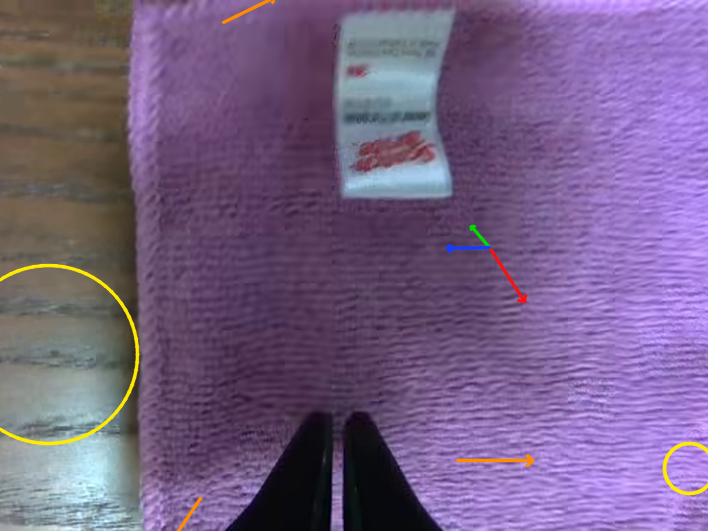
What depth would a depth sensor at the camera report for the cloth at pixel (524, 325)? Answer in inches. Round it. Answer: 4
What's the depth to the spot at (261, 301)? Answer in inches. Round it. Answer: 4
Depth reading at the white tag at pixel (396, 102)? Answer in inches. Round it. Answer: 4
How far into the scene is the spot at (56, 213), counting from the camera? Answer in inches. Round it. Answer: 4
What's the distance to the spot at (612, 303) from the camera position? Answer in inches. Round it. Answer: 4
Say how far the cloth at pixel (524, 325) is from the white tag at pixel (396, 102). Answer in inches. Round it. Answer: 2
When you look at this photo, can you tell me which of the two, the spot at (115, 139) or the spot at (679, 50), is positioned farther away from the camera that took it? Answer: spot at (679, 50)
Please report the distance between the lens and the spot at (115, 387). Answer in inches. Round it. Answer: 4
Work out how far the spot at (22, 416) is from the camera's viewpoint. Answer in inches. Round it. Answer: 4
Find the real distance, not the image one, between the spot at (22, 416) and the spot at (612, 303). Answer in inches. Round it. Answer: 5
